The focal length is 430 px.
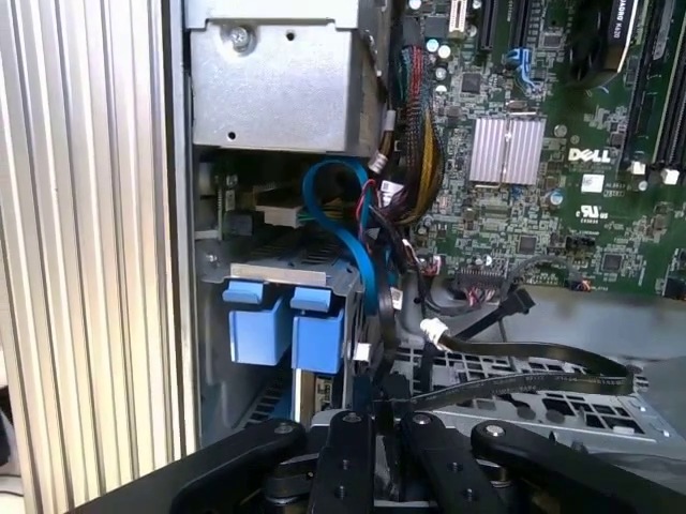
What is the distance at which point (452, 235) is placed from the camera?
30.3 cm

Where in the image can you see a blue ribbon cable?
[357,246]

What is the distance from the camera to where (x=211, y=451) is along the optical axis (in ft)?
0.322

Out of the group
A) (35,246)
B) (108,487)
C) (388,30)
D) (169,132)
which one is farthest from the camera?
(108,487)

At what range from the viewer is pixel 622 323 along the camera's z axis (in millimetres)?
311

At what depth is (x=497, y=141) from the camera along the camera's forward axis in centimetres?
27.7

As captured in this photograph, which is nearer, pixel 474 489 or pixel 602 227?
pixel 474 489

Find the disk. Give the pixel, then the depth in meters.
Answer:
(308,391), 0.204 meters

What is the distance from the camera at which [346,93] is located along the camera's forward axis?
0.156m

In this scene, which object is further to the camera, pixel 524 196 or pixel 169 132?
pixel 524 196

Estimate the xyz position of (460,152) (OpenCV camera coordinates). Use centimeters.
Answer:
(8.0, -7.4, 28.8)

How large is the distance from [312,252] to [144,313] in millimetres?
233

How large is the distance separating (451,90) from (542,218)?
0.107 m

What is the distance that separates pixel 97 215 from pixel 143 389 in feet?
0.552

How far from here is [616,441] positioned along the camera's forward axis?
0.749 ft

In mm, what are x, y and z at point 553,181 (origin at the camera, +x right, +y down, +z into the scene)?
(140, -53, 281)

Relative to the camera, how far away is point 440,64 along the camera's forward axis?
27.7 centimetres

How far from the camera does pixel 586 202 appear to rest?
28.4 centimetres

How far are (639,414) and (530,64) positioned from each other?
228 mm
